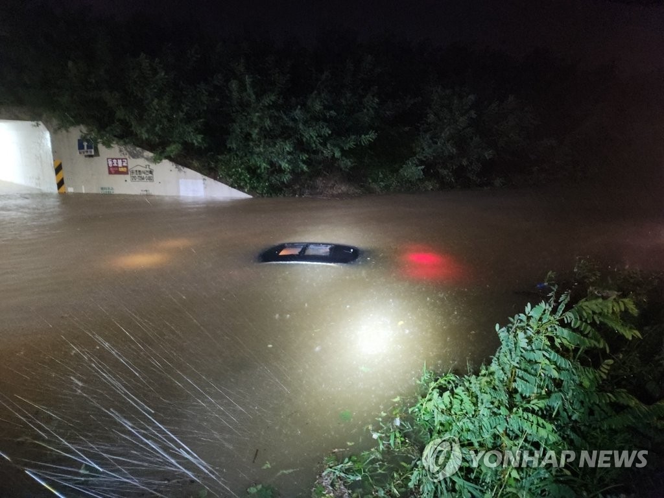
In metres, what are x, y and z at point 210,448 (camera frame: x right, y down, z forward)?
(-0.92, 1.52, 3.50)

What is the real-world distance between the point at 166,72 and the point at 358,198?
753 cm

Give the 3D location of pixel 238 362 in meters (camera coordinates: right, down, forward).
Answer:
(-0.95, 1.16, 4.69)

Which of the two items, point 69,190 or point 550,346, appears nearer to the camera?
point 550,346

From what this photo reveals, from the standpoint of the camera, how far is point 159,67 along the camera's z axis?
47.0ft

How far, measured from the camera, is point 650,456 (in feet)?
9.68

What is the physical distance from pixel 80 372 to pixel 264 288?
276 centimetres

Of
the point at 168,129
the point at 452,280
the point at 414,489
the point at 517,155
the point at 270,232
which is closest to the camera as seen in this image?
the point at 414,489

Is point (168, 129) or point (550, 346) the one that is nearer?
point (550, 346)

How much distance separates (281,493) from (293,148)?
13052mm

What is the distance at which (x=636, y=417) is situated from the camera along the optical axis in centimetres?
291

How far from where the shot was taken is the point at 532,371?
3.18 meters

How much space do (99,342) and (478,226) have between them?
8.73 metres

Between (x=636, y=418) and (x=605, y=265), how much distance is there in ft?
17.4

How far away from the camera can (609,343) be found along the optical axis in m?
4.19

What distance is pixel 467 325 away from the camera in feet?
17.4

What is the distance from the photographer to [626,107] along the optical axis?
2600cm

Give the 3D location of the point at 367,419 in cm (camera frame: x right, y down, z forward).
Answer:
(30, 140, 377)

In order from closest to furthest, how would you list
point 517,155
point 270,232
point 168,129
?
1. point 270,232
2. point 168,129
3. point 517,155

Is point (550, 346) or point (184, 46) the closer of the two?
point (550, 346)

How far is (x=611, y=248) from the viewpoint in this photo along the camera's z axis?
8.88 meters

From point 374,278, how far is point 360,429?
358 cm

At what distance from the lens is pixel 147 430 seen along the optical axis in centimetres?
367
